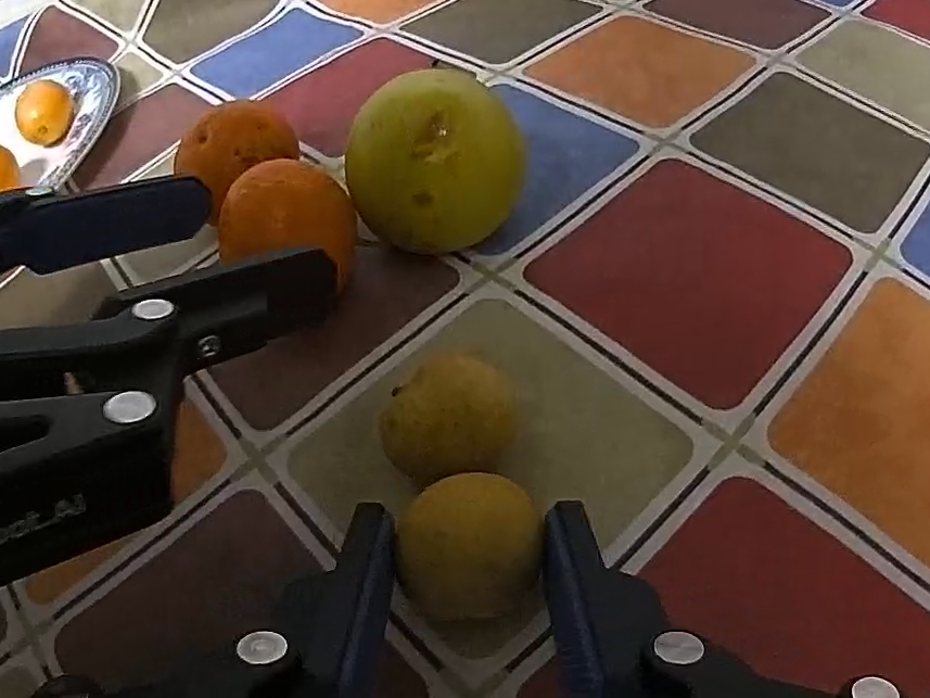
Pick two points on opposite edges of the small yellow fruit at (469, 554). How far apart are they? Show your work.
Physical span ≈ 2.7 cm
Endpoints: (469, 473), (469, 619)
Span in pixels = 619 - 473 = 146 px
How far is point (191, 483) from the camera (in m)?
0.15
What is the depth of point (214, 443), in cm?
15.7
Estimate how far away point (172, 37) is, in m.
0.32
